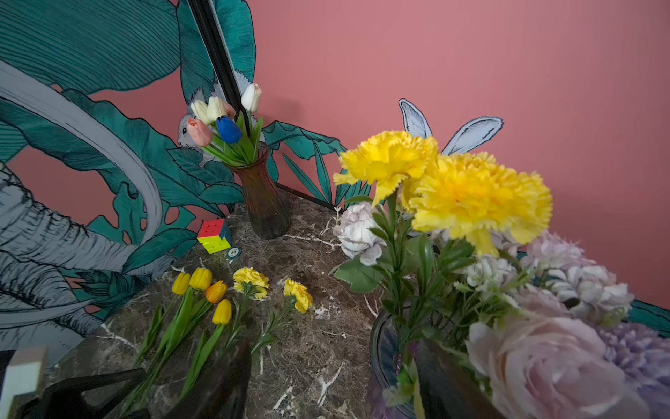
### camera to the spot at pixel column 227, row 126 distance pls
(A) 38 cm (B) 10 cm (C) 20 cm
A

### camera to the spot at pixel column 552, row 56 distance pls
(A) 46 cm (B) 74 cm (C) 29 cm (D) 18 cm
C

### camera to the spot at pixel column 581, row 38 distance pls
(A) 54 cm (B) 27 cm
B

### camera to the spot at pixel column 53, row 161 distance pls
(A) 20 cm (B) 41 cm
B

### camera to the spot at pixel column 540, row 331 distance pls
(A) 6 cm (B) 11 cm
B

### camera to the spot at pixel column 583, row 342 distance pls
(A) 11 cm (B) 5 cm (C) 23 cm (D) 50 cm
A

